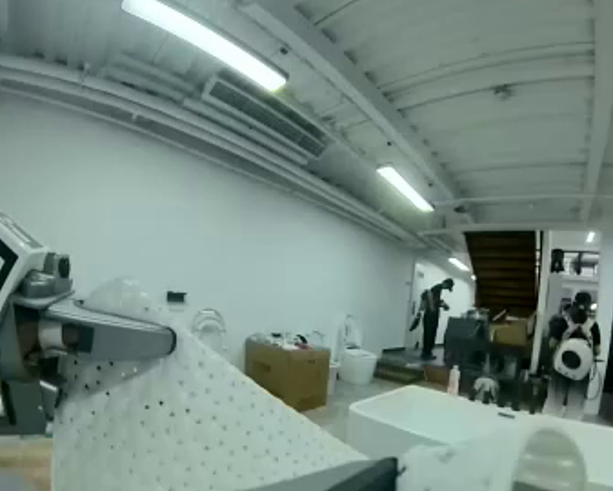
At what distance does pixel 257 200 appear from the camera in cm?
361.6

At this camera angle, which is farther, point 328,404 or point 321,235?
point 321,235

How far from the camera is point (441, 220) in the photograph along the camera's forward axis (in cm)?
466.2

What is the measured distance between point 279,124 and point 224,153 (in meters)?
0.743

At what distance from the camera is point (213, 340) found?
283.6 cm

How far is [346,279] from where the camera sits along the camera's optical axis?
450.1 centimetres

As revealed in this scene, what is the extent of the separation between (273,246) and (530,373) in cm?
413.7

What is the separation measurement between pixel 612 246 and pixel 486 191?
2.028m

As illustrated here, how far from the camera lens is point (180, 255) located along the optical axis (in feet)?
9.803

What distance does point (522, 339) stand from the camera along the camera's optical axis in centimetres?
289.8

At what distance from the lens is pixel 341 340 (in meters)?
4.142

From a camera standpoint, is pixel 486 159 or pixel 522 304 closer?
pixel 486 159

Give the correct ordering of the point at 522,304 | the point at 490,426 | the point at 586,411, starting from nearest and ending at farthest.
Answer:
the point at 490,426 < the point at 586,411 < the point at 522,304

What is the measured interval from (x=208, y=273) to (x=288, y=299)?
1.115 meters

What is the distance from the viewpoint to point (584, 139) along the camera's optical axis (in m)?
1.744

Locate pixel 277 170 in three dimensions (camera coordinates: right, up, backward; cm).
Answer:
(-34.6, 86.1, -334.9)

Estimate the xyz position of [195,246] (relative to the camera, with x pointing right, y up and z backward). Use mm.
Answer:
(-1184, 20, -3091)
